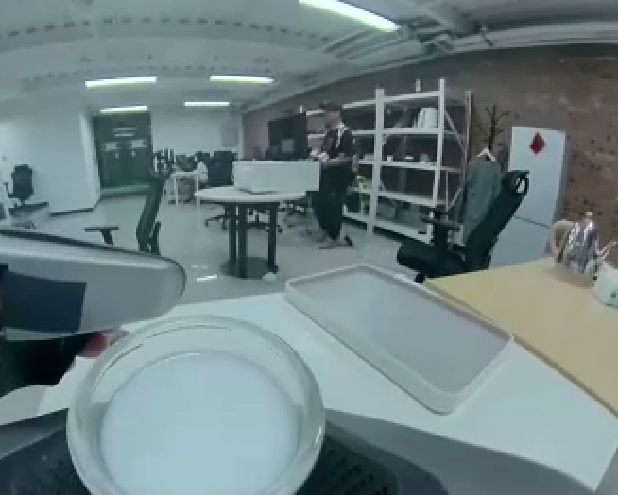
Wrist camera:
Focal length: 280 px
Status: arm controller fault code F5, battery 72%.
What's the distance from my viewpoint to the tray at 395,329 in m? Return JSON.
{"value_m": 0.52}
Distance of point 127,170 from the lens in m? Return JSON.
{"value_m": 5.35}
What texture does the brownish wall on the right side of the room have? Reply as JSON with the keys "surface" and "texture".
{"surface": "wall", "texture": "brick"}
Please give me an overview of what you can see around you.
You are at a white table in an open office, with a shallow pale tray and a clear round dish close by. A wooden-coloured surface with a shiny metal kettle is to the right. Further back, a person stands near a round table with a white box on it, with office chairs, shelves and a tall white fridge around the room.
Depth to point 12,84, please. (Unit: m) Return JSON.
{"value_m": 2.90}
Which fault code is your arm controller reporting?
Fault code F5
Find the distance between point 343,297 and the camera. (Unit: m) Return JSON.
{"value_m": 0.62}
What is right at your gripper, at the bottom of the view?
A round, clear glass-like dish
